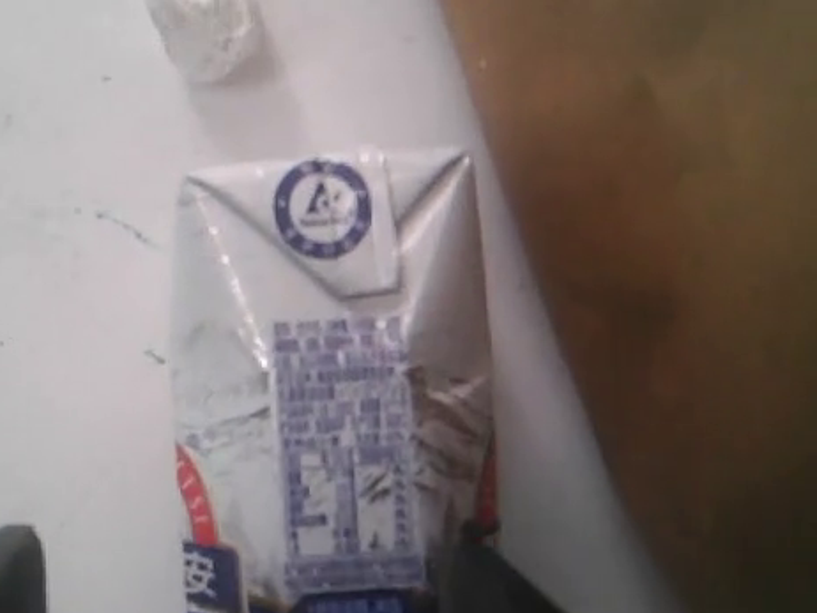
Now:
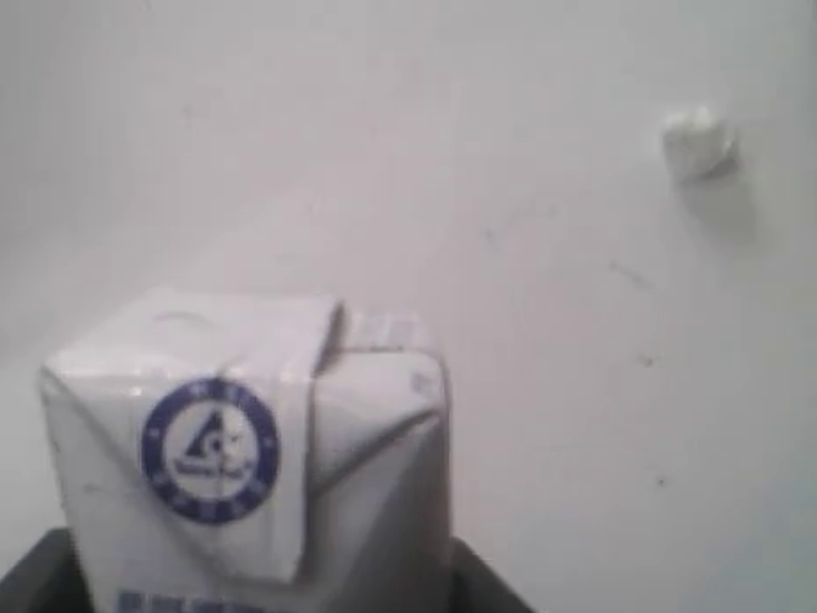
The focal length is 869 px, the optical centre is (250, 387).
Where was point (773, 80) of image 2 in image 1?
out of view
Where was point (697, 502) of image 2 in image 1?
hidden
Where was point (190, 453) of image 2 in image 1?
moved
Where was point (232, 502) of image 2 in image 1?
moved
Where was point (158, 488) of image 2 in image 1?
moved
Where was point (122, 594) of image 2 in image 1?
moved
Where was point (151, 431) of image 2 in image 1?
moved
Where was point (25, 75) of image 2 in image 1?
out of view
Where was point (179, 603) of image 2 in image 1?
moved
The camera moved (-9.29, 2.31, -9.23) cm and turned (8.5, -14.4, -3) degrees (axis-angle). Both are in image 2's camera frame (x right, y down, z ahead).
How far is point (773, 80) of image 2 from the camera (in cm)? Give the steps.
Match in image 1: out of view, so can't triangulate
Depth by eye ≈ 25.2 cm
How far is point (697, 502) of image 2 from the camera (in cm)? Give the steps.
Match in image 1: hidden, so can't triangulate
Depth by eye ≈ 25.4 cm
